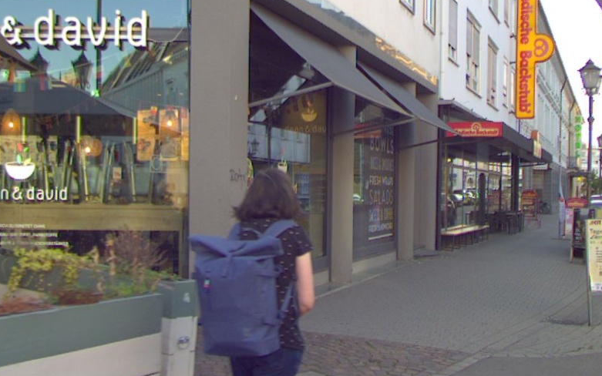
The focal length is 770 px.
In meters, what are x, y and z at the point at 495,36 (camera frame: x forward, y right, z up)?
(28.05, 7.03, 5.28)

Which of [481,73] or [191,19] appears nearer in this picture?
[191,19]

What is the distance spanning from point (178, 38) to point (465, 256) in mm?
10382

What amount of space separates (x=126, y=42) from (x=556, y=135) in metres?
54.6

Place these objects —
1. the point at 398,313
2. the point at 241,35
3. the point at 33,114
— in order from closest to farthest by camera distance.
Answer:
the point at 398,313 < the point at 241,35 < the point at 33,114

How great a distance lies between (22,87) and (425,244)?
10232 millimetres

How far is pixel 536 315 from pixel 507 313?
35 centimetres

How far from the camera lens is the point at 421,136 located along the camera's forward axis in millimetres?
18963

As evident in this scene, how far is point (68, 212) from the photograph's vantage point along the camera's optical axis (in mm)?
11995

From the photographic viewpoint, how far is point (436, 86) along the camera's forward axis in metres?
18.7

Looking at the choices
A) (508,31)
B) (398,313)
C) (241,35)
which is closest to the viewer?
(398,313)

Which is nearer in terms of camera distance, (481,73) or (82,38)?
(82,38)

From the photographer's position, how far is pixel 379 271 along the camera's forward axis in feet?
45.8

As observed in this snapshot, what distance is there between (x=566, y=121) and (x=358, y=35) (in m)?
61.6

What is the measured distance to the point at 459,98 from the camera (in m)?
19.4

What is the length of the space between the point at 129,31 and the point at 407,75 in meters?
9.06

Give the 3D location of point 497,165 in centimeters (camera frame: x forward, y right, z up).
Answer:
(2972, 753, 84)

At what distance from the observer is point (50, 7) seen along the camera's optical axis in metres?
8.61

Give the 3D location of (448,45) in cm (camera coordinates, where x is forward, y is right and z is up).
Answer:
(2019, 386, 358)

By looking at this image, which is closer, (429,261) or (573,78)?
(429,261)

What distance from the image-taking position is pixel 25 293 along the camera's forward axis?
5.09 meters

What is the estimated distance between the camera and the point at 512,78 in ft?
108

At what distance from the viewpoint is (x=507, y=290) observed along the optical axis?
39.6 ft
